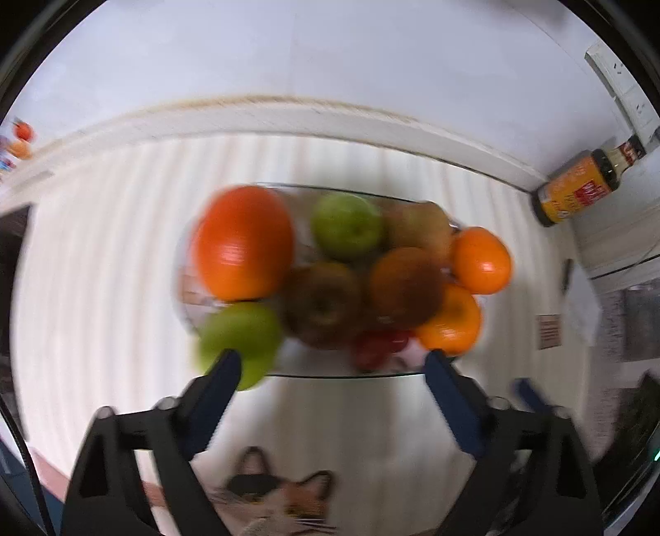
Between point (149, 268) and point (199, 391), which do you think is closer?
point (199, 391)

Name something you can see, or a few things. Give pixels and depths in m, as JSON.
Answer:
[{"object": "plate", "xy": [330, 374], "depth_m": 0.183}, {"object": "small red fruits", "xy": [380, 344], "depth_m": 0.180}]

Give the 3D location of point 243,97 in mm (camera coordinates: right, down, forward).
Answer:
(-96, -197, 208)

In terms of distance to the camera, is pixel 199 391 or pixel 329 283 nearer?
pixel 199 391

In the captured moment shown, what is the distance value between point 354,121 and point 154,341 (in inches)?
11.96

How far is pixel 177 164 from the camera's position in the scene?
228 mm

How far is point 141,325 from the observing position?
7.40 inches

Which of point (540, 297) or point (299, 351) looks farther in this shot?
point (540, 297)

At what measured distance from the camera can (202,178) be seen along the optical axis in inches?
9.01

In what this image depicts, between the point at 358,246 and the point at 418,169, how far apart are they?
170mm

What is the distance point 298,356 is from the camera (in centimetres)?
19.2

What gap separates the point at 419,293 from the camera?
0.487 ft

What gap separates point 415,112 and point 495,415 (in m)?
0.291

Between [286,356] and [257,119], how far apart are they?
0.807 ft

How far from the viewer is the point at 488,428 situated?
0.210 feet

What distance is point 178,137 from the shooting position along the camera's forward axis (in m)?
0.234

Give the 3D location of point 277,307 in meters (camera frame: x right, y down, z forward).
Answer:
(-0.037, 0.019, 0.171)

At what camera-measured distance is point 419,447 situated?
0.204 meters
